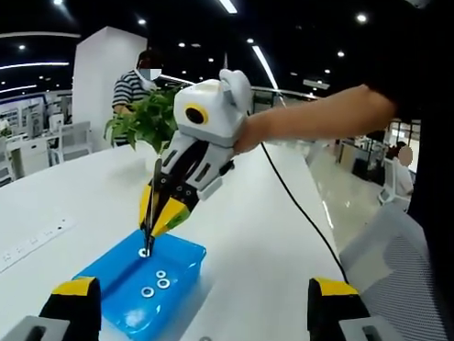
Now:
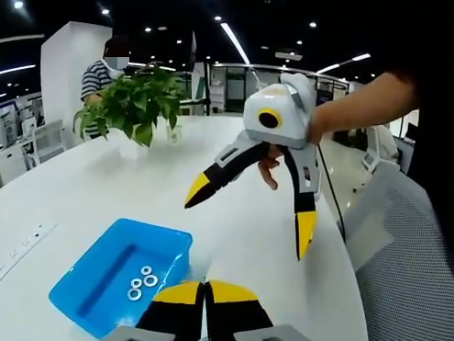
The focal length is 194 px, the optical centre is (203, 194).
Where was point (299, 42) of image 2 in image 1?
[327, 71]
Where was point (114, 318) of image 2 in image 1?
[125, 310]
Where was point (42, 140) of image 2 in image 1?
[68, 137]
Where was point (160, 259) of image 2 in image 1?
[174, 266]
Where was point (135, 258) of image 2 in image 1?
[151, 262]
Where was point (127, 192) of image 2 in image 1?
hidden
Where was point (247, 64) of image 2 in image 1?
[275, 89]
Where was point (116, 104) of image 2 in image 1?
[148, 119]
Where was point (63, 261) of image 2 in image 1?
[83, 255]
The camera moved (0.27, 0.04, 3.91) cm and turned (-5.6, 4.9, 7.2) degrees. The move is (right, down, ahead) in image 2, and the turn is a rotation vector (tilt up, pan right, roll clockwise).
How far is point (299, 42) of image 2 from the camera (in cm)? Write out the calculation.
Same point in image 1: (327, 71)
Lens distortion: too large to triangulate
Depth ≈ 323.4 cm
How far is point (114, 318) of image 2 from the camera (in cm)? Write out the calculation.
Same point in image 1: (125, 310)
Lens distortion: too large to triangulate
Depth ≈ 18.0 cm
